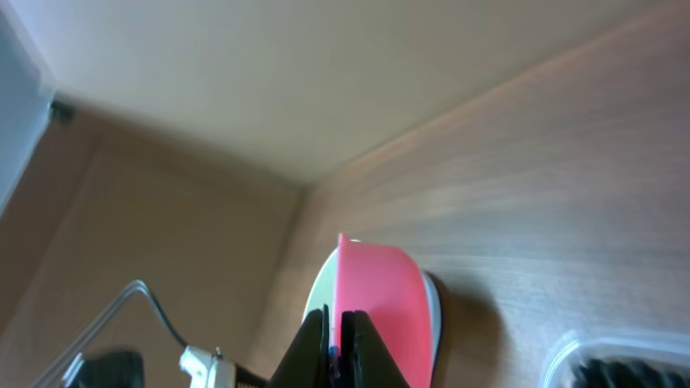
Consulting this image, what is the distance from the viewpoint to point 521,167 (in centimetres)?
38.5

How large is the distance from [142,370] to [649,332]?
1.439 feet

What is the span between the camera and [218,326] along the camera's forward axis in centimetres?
105.4

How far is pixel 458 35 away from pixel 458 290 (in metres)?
0.292

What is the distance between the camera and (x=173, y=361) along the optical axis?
100.2 cm

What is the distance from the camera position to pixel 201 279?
106.0 cm

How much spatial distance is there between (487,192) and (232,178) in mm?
875

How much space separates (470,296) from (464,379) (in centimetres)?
7.9

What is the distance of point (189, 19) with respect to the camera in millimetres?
559

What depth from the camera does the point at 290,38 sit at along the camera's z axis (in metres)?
0.531

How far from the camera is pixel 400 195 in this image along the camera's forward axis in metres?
0.600

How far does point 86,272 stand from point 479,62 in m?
1.066

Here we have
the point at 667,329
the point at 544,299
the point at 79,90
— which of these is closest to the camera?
the point at 667,329

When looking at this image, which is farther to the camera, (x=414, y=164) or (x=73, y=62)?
(x=73, y=62)

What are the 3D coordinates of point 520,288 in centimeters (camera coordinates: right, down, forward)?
(15.7, 8.4, 33.2)

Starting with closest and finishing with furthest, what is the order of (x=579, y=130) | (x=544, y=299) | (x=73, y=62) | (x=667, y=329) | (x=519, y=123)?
(x=667, y=329), (x=544, y=299), (x=579, y=130), (x=519, y=123), (x=73, y=62)

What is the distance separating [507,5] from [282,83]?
0.394m

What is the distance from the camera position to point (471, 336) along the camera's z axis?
14.19 inches

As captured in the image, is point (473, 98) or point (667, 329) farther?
point (473, 98)

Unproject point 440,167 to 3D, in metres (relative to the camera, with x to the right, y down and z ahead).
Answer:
(0.135, -0.038, 0.525)

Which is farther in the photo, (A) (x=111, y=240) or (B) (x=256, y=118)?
(A) (x=111, y=240)

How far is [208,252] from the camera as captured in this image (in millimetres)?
1078

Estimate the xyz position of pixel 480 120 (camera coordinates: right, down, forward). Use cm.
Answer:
(17.5, -9.5, 48.1)
